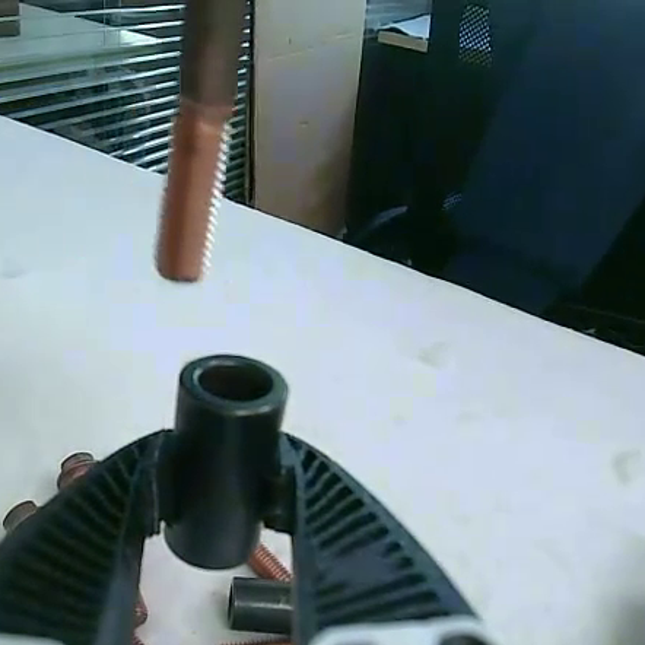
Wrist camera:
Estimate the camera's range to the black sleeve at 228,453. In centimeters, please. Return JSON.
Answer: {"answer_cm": 12}
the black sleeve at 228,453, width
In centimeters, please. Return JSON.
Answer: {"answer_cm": 2}
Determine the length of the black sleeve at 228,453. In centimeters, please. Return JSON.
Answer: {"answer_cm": 4}
